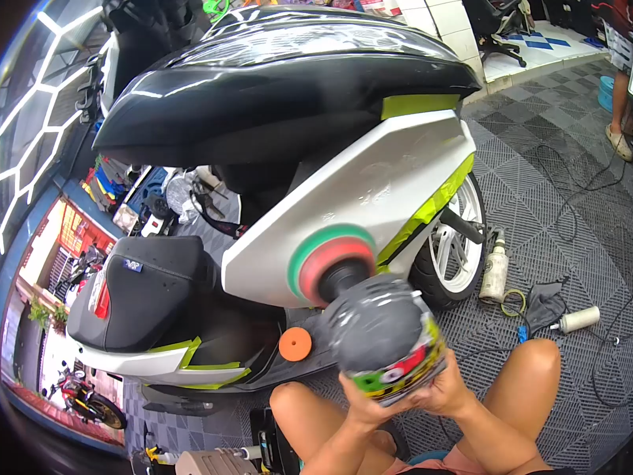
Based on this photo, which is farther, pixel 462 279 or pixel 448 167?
pixel 462 279

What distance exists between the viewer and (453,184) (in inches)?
9.24

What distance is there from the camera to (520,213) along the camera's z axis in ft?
2.325

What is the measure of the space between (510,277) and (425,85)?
0.820 m

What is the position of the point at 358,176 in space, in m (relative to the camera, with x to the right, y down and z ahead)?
(0.032, -0.047, 0.182)

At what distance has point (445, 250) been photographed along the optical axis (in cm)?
60.2

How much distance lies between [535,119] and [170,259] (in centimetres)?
168.6

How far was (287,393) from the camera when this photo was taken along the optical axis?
0.428 m

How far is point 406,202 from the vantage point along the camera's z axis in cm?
21.9

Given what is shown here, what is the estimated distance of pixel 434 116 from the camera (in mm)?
158

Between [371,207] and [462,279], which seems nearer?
[371,207]

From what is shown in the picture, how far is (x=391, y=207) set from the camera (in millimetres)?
217

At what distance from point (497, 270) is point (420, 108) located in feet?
2.296

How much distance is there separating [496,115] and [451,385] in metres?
1.493

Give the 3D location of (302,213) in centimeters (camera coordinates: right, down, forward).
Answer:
(-1.1, -1.9, 19.5)

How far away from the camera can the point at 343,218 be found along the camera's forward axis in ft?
0.684

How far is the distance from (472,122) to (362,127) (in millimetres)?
1363

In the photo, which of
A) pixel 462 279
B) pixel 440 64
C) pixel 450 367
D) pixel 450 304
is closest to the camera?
pixel 440 64

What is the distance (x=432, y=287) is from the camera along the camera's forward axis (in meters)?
0.518

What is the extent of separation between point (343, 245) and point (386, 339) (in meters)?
0.095

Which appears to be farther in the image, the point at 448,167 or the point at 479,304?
the point at 479,304

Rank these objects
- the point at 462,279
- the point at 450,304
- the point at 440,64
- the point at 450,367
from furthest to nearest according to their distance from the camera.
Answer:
the point at 462,279, the point at 450,304, the point at 450,367, the point at 440,64

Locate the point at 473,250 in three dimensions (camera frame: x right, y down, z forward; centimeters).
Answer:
(53.4, 4.8, 70.7)
